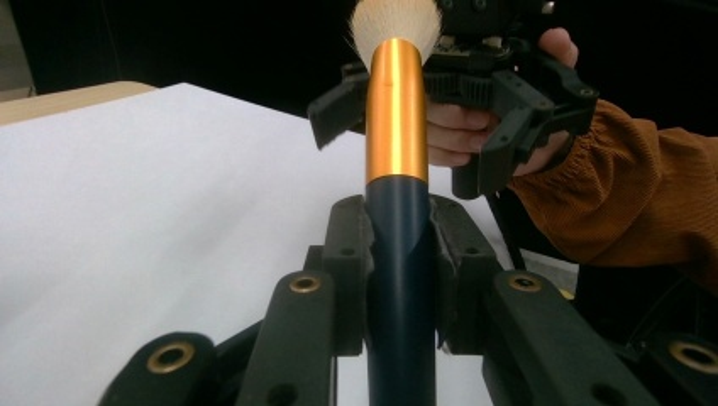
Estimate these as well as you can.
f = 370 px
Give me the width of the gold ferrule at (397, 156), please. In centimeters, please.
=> 1.5
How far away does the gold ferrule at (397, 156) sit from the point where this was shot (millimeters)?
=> 84
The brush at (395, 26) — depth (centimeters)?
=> 9.7
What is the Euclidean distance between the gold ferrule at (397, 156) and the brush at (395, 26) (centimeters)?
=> 3.9
